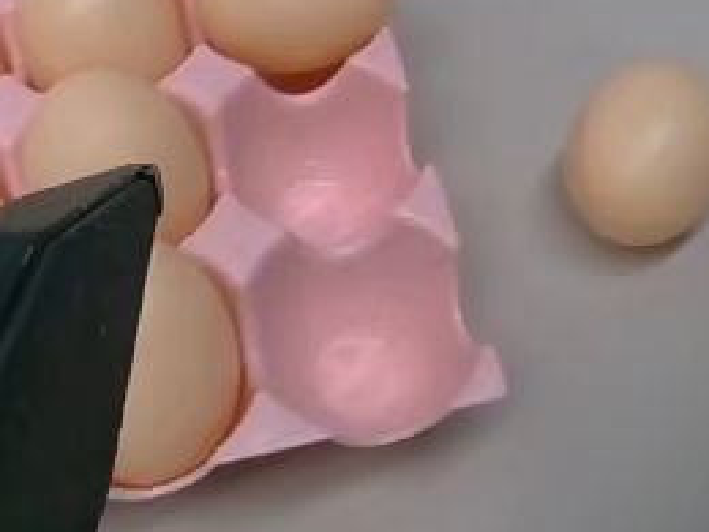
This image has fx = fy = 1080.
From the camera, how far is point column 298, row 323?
23.1 cm
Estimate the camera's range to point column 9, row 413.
7.1 cm
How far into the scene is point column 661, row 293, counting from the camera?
24.9 cm
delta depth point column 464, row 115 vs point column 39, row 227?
20.4 cm
